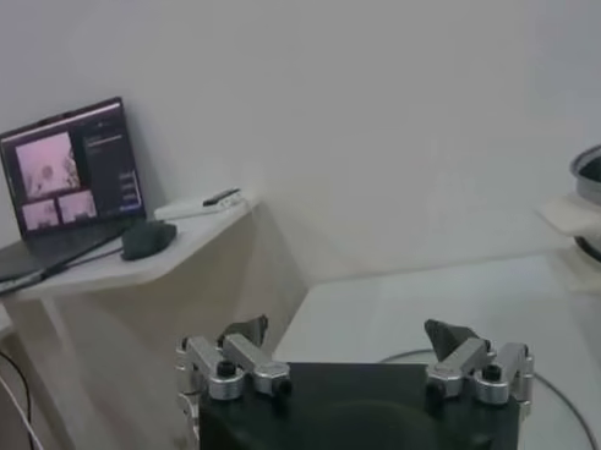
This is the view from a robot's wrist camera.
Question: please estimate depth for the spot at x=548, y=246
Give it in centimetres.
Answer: 68.0 centimetres

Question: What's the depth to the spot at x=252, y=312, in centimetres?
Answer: 91.1 centimetres

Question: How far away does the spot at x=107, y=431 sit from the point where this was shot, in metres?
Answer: 1.172 metres

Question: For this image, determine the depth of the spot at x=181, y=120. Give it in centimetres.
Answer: 82.9 centimetres

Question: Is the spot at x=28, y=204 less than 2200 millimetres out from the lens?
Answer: Yes

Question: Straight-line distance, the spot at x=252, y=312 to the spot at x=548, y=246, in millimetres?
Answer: 614 millimetres

